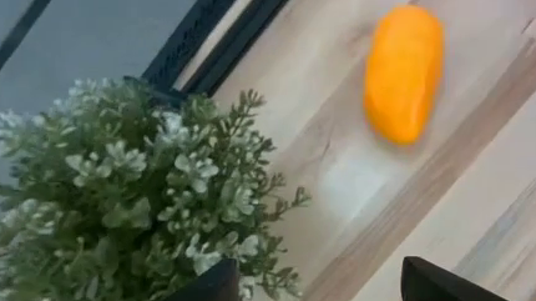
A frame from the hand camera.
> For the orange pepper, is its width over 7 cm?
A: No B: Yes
A
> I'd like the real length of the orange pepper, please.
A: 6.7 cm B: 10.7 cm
B
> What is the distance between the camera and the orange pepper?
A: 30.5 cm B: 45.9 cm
A
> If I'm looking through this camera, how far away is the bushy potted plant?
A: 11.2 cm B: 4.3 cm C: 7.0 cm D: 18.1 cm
D
